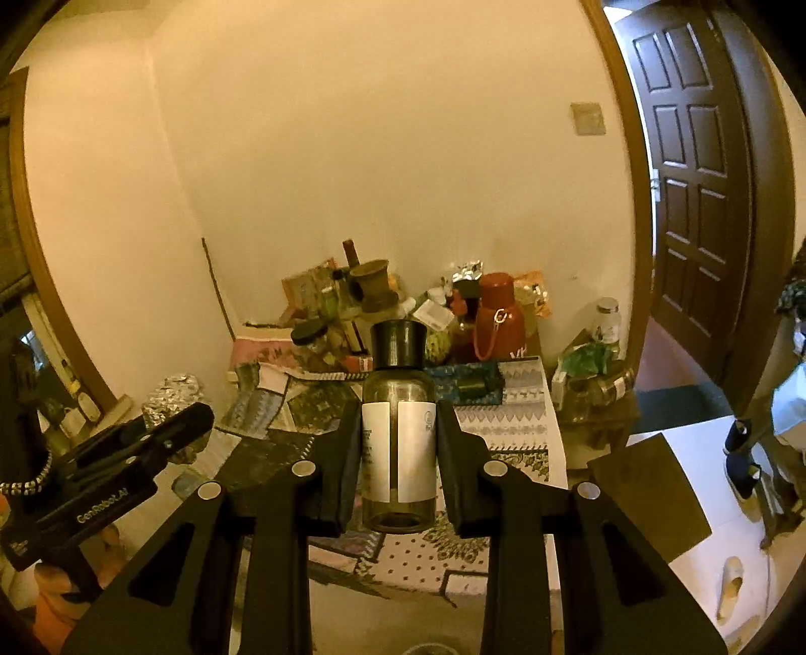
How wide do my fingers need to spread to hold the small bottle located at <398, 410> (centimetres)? 2.5 centimeters
